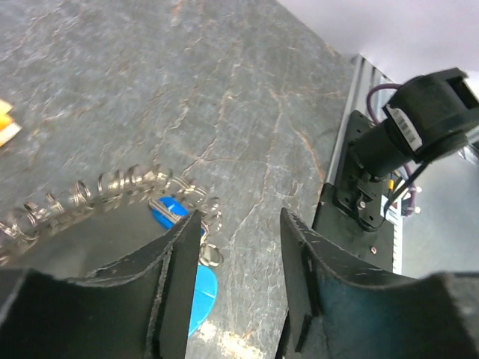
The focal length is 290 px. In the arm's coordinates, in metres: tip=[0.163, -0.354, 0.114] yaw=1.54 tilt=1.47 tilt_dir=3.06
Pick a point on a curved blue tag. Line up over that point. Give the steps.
Curved blue tag: pixel (206, 282)
Going straight down, the gripper lands at: (181, 269)
Offset right in the image ~ 0.018 m
Offset up in the image ~ -0.009 m
Image right, in the arm's axes = (cos(yaw), sin(yaw)) = (cos(1.54), sin(1.54)) = (0.031, 1.000)
Image up, in the arm's axes = (-sin(yaw), cos(yaw)) = (-1.000, 0.031)
Move = offset right * image right + offset up * image up = 0.018 * (0.031, 1.000) + (-0.009) * (-1.000, 0.031) = (0.010, 0.018) m
New position = tip + move = (0.163, -0.354) + (0.010, 0.018) = (0.173, -0.336) m
Distance to move = sqrt(0.010**2 + 0.018**2) = 0.021 m
Lined up before the move (within 0.02 m)? 0.021 >= 0.02, so no
